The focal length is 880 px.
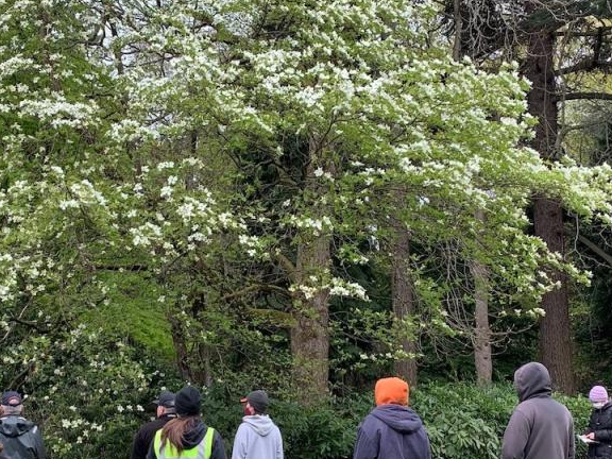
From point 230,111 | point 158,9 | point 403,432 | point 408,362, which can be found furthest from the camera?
point 408,362

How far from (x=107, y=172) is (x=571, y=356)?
1370 centimetres

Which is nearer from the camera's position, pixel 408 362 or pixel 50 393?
pixel 50 393

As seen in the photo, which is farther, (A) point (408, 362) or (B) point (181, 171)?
(A) point (408, 362)

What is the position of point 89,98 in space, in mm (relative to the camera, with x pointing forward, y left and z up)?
(12304, 3027, 1831)

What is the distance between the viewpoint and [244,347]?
13952 millimetres

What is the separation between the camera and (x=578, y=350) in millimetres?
26045

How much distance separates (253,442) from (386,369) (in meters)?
11.3

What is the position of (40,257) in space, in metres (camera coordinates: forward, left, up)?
(10.80, 3.30, -0.35)

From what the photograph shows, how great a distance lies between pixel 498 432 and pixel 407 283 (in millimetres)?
4338

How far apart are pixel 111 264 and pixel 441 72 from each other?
509 centimetres

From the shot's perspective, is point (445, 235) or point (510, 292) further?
point (510, 292)

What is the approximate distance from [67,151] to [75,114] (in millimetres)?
1426

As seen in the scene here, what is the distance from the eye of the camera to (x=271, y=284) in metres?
13.3

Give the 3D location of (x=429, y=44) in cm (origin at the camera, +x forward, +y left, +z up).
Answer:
(1508, -207, 310)

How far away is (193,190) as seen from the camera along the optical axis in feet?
36.0

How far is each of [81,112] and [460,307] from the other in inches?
337

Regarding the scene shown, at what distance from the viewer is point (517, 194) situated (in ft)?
38.3

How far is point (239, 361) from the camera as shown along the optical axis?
14.4 meters

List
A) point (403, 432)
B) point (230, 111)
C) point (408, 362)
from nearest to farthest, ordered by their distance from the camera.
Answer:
point (403, 432), point (230, 111), point (408, 362)

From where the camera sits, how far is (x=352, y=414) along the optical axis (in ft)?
55.1

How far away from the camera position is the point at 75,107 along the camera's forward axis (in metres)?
11.1

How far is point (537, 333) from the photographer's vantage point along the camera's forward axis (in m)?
25.0
